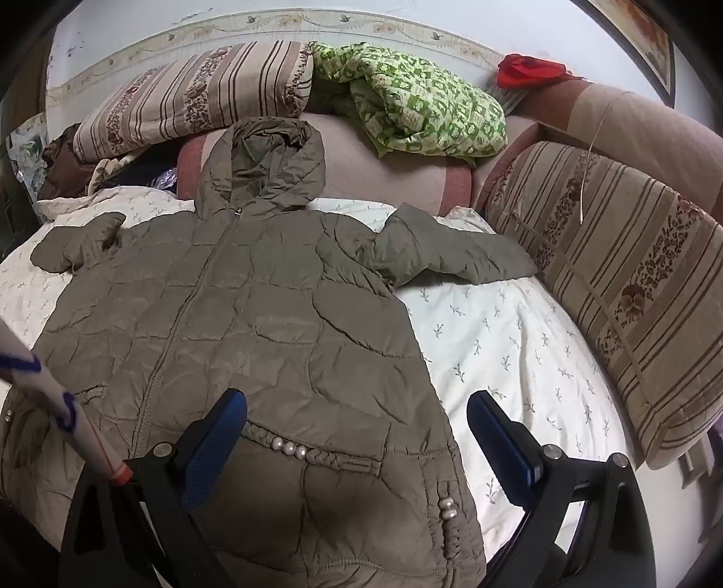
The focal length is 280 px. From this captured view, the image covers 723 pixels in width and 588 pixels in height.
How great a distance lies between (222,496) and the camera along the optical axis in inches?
5.75

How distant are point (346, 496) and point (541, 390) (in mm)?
274

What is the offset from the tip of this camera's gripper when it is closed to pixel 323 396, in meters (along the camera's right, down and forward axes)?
(-0.030, 0.035, 0.098)

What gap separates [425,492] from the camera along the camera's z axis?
6.74 inches

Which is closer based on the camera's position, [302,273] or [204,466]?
[204,466]

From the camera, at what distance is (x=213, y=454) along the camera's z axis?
0.242 feet

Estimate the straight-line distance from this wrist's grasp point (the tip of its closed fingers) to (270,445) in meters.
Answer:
0.108

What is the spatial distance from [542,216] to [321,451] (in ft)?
2.100

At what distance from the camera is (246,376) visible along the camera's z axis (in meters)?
0.227

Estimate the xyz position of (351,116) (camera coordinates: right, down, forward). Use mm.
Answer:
(-15, -531, 617)

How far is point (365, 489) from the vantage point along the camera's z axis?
6.67 inches

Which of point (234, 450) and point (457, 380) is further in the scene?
point (457, 380)

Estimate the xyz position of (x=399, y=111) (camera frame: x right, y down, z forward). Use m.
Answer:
(0.089, -0.426, 0.472)

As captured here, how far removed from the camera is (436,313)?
1.262ft

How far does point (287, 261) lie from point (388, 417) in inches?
9.89

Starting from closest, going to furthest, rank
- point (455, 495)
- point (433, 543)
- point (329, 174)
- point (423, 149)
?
point (433, 543) < point (455, 495) < point (423, 149) < point (329, 174)

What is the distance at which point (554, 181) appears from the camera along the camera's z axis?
0.467 metres

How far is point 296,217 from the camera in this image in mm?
466

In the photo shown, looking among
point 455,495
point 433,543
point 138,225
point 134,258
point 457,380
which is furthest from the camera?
point 138,225

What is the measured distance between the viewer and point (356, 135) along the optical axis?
1.961 ft

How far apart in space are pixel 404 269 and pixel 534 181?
50.1 cm

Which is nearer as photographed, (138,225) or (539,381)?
(539,381)

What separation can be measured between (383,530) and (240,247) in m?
0.397

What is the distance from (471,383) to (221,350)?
0.886ft

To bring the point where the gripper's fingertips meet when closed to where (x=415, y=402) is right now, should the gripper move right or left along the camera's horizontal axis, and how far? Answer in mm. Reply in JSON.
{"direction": "right", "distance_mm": 50}

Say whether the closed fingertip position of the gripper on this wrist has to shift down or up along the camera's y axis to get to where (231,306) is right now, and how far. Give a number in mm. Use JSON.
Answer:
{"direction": "up", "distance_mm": 43}

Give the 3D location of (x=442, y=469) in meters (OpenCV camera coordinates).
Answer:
(0.068, 0.125, 0.188)
